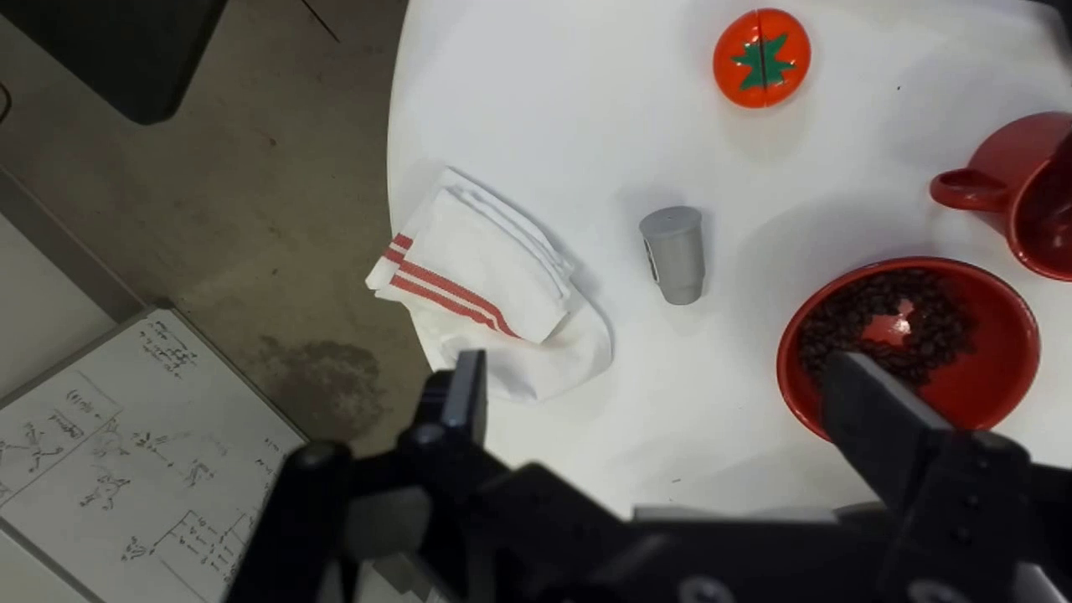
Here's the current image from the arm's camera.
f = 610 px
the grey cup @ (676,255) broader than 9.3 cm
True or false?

false

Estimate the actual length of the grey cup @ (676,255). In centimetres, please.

7.6 cm

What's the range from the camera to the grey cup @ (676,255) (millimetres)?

452 mm

